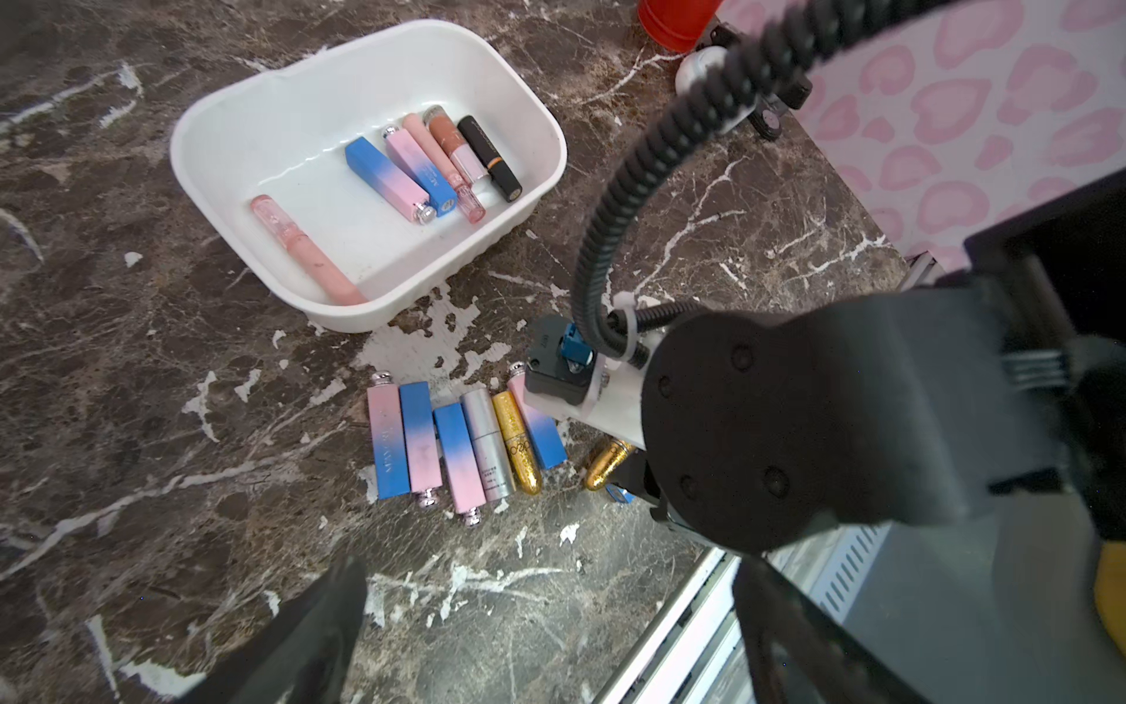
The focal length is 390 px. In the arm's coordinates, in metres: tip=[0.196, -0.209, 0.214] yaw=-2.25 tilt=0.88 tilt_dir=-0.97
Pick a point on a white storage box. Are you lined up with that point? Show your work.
White storage box: pixel (201, 122)
Spot straight below the gripper: (456, 531)
Gap right in the image ≈ -0.177 m
Gap up in the image ≈ 0.222 m
Image right, in the arm's axes = (cos(yaw), sin(yaw)) = (cos(-2.25), sin(-2.25)) = (-0.628, -0.778)
Image up, in the arm's axes = (-sin(yaw), cos(yaw)) = (0.778, -0.628)
Move = gap right × image right + gap up × image up = -0.177 × (-0.628, -0.778) + 0.222 × (0.778, -0.628) = (0.284, -0.002) m
Goal = tip + move = (0.196, -0.209) + (0.284, -0.002) = (0.480, -0.211) m
Length of the move = √(0.284² + (-0.002)²) = 0.284 m
Lined up (within 0.02 m)? 0.284 ≥ 0.02, so no
